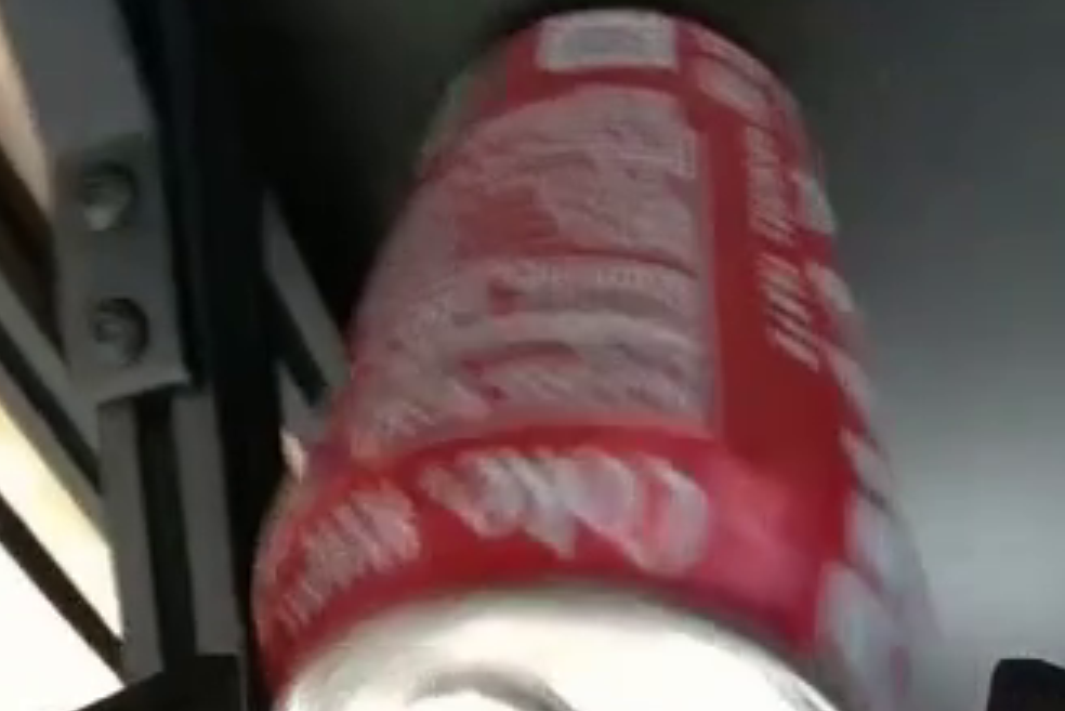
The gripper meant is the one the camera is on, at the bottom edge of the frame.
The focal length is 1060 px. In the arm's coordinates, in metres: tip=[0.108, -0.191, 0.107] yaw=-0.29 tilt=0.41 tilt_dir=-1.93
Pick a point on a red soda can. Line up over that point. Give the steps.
Red soda can: at (573, 569)
Where the gripper would land: (613, 696)
Offset right in the picture ≈ -0.005 m
Offset up in the picture ≈ 0.029 m
Picture right, in the arm's axes = (cos(yaw), sin(yaw)) = (cos(-0.29), sin(-0.29)) = (0.958, -0.286)
Picture up, in the arm's axes = (-sin(yaw), cos(yaw)) = (0.286, 0.958)
Move = offset right × picture right + offset up × picture up = -0.005 × (0.958, -0.286) + 0.029 × (0.286, 0.958) = (0.004, 0.029) m
New position = tip + move = (0.108, -0.191) + (0.004, 0.029) = (0.112, -0.162) m
Distance to move = √(0.004² + 0.029²) = 0.029 m
Already lined up (within 0.02 m)? 0.029 ≥ 0.02, so no
